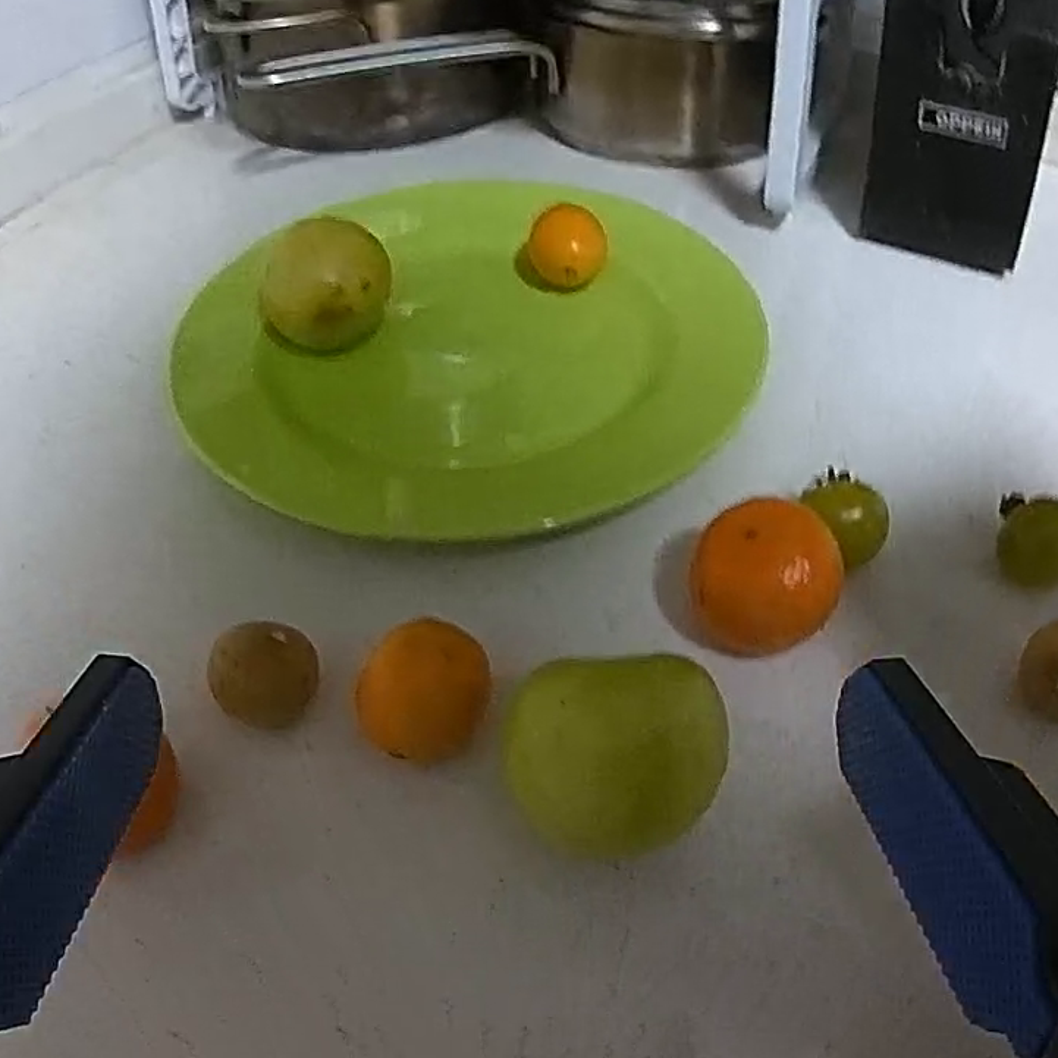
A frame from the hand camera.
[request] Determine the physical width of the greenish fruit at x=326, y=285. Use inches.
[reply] 1.9in.
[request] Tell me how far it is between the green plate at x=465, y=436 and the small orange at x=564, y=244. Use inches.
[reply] 3.8in.
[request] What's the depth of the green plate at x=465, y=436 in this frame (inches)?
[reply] 11.8in.
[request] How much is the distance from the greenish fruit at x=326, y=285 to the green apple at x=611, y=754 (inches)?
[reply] 8.0in.
